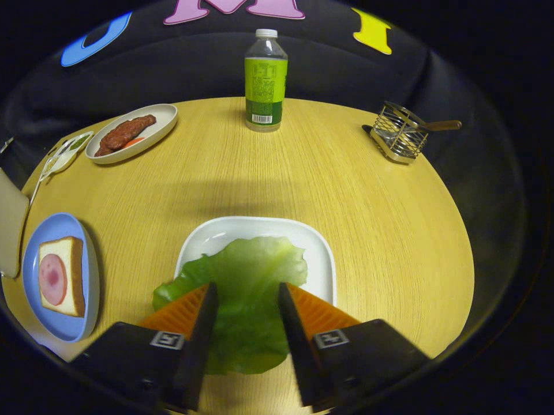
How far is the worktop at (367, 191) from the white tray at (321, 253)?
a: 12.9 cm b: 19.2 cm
a
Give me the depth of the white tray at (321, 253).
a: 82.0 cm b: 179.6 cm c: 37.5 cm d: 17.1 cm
d
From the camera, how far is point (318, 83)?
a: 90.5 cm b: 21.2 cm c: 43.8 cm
c
